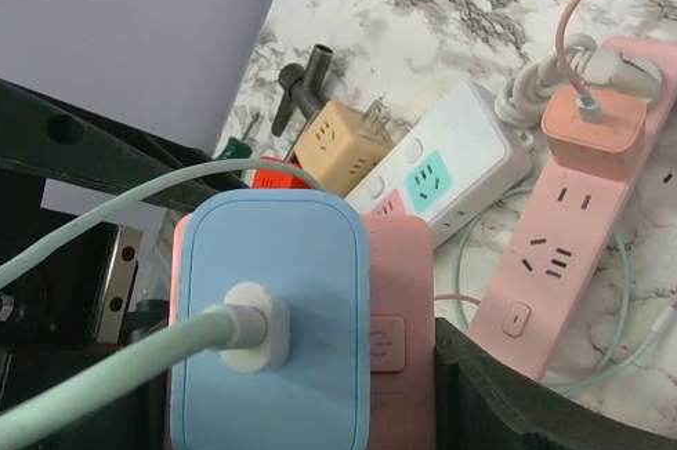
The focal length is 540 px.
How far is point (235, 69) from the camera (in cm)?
71.0
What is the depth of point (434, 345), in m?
0.117
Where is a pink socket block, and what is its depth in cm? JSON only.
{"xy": [401, 449], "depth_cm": 11.1}
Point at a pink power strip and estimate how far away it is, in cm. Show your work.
Location: (569, 217)
Endpoints: (538, 179), (618, 217)
Apparent size = √((618 - 538)² + (217 - 179)²) = 89 px
True size ≈ 4.5 cm
Distance = focal length × true size / apparent size = 540 × 4.5 / 89 = 27.3 cm
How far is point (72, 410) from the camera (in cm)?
6.8
